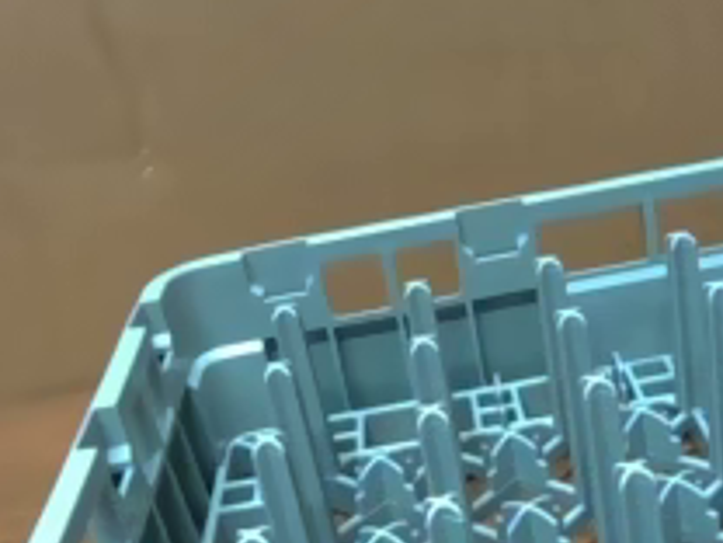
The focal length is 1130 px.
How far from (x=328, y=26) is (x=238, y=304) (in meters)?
0.16

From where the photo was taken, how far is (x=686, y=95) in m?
0.58

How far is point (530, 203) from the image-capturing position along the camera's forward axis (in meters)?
0.49

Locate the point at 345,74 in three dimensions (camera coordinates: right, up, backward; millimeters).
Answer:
(-7, 100, -590)

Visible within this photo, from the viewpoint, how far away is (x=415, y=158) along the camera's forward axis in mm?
602

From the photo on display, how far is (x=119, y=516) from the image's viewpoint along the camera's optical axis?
13.73 inches

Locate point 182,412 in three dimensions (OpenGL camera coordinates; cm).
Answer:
(-7.2, -5.8, -46.4)

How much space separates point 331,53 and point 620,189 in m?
0.18

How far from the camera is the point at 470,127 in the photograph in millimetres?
595

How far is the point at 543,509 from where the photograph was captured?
0.43 m

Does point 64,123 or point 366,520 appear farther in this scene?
point 64,123

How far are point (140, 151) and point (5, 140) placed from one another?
7.2 cm

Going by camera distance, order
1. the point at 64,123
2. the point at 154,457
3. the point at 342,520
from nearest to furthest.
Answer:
the point at 154,457 → the point at 342,520 → the point at 64,123

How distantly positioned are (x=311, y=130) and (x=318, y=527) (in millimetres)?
231

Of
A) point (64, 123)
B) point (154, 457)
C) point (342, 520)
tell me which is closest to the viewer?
point (154, 457)

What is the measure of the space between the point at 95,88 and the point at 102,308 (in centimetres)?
12.3

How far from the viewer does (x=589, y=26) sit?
57.4 centimetres

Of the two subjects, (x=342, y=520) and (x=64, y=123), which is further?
(x=64, y=123)

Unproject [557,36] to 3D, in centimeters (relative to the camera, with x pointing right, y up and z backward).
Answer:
(10.0, 11.8, -57.6)

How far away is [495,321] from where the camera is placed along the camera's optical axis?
0.51 metres

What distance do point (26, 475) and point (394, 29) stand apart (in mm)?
293

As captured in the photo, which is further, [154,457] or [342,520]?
[342,520]

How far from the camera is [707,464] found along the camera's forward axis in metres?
0.45
